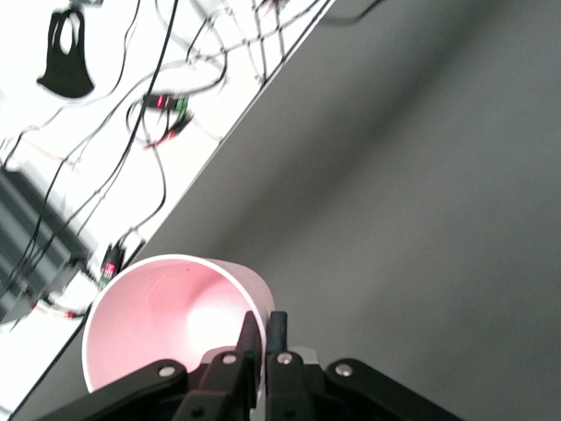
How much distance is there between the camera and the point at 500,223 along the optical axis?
1.633ft

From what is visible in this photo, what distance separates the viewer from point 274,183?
58.3 cm

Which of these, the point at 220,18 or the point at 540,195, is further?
the point at 220,18

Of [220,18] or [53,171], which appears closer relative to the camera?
[220,18]

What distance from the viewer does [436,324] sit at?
1.731ft

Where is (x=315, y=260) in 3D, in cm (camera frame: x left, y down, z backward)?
(-5.5, 8.0, -57.1)

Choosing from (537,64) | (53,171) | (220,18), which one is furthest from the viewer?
(53,171)

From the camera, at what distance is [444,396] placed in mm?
530

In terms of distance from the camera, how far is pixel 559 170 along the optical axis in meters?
0.476

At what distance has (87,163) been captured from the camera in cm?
68.1

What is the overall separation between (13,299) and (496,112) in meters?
0.887

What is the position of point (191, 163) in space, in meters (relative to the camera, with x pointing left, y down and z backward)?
(0.155, -0.081, -0.624)

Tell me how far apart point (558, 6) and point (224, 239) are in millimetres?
578

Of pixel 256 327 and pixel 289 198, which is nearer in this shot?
pixel 256 327

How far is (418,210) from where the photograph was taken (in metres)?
0.526

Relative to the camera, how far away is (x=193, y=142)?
620 mm

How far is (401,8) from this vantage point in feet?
1.699

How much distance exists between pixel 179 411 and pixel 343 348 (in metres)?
0.523

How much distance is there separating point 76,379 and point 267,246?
492 mm

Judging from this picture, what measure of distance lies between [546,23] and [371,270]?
41.1 centimetres

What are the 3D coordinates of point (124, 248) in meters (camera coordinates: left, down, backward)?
(0.294, 0.072, -0.671)

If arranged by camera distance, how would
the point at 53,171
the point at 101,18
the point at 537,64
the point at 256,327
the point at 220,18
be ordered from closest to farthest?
the point at 256,327, the point at 537,64, the point at 220,18, the point at 101,18, the point at 53,171
